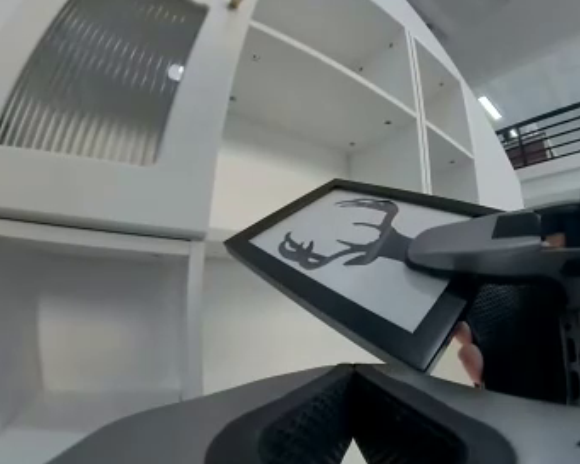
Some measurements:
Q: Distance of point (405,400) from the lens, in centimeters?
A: 6.7 cm.
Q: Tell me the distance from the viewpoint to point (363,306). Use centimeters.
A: 12.8 cm.
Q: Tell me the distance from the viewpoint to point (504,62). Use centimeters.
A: 278.6 cm.
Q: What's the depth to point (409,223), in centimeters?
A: 17.7 cm.
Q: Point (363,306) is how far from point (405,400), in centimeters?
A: 6.2 cm.
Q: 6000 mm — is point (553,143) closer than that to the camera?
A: Yes.
